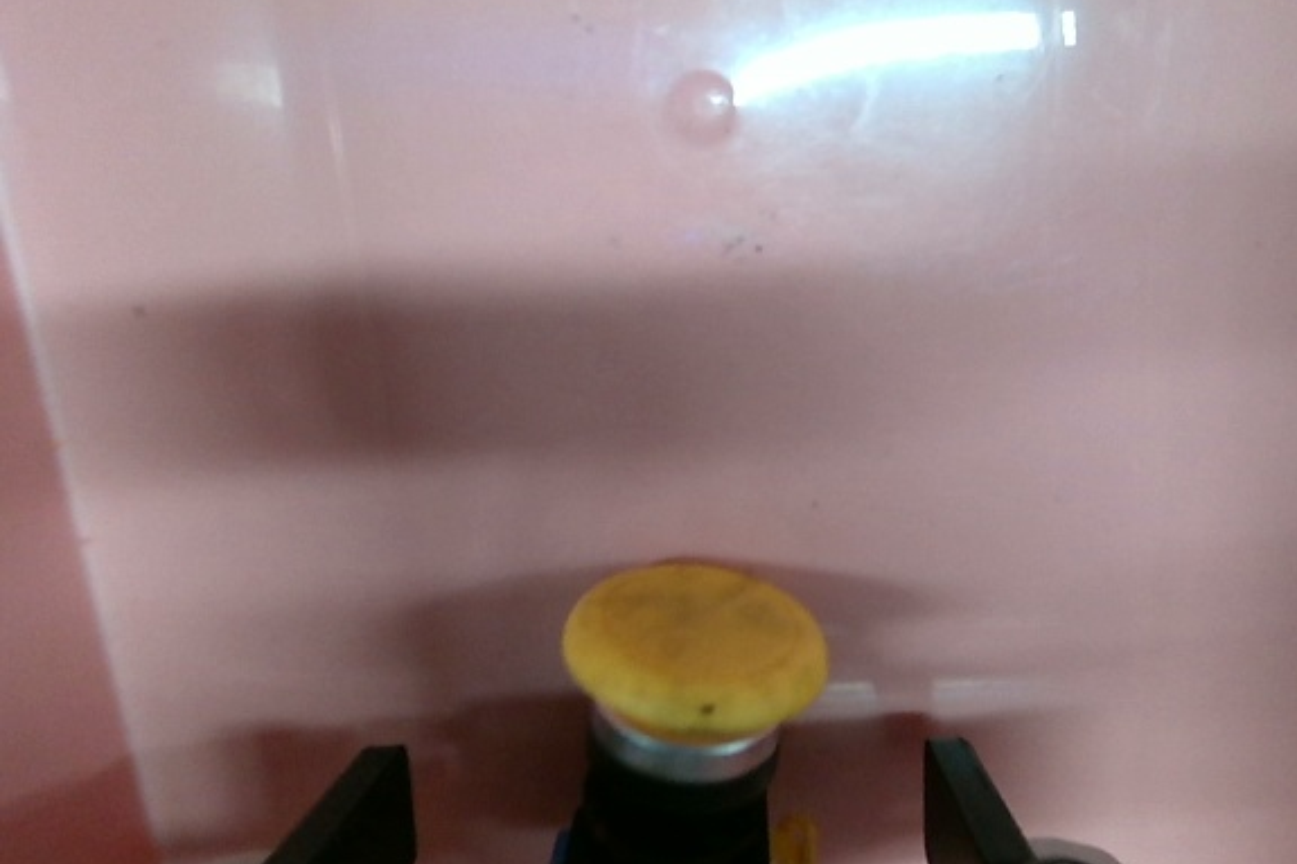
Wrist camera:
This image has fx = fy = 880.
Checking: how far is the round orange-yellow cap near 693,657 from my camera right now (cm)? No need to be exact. Depth: 13 centimetres.
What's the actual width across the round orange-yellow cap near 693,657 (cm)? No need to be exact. That'd be about 4 centimetres.
